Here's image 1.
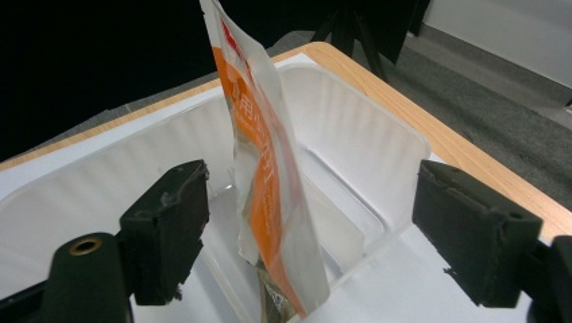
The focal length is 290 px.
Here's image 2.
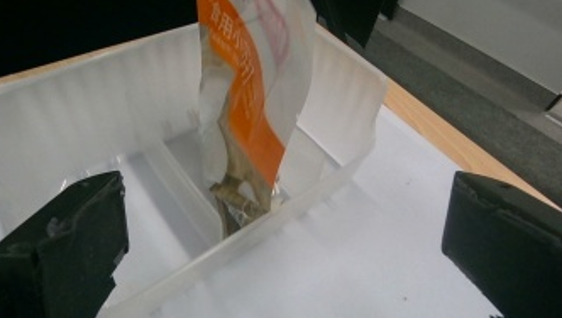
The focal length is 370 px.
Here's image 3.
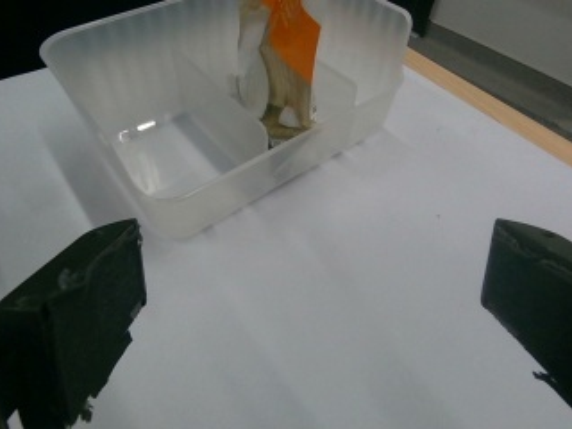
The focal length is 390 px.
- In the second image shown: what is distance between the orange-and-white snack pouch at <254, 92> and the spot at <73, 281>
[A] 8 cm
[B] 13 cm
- [B] 13 cm
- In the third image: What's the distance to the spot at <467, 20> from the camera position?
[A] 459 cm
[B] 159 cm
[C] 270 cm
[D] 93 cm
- [B] 159 cm
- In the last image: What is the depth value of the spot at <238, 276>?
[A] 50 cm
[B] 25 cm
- [B] 25 cm
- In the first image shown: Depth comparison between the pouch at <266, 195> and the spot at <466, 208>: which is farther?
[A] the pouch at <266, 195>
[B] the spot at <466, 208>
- [A] the pouch at <266, 195>
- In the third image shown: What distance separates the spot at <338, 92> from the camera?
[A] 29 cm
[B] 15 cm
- [A] 29 cm
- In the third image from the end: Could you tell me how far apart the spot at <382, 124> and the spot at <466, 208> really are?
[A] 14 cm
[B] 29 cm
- [A] 14 cm
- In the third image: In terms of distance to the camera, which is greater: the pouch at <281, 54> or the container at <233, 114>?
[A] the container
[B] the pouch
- [A] the container
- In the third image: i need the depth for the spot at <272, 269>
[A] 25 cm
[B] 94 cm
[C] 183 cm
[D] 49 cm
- [A] 25 cm
